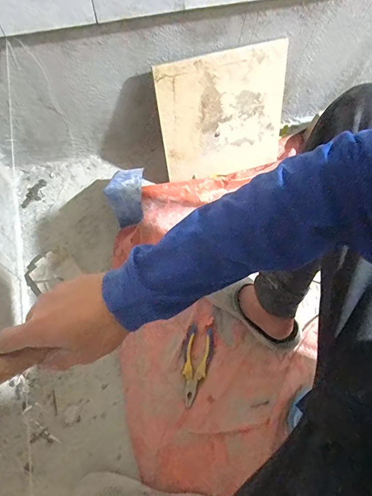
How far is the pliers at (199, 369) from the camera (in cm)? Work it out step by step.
Edges: (195, 326), (186, 408)
Actual size across the view ~ 17.0 cm
Apparent size = sqrt((195 - 186)**2 + (408 - 326)**2) = 82 px
Focal length ~ 350 px
Distance = focal length * actual size / apparent size = 350 * 17.0 / 82 = 72.6 cm
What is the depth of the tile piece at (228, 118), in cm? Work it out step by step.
Edges: (157, 108), (284, 87)
Actual size across the view ~ 29.8 cm
Apparent size = sqrt((284 - 157)**2 + (108 - 87)**2) = 129 px
Distance = focal length * actual size / apparent size = 350 * 29.8 / 129 = 80.9 cm
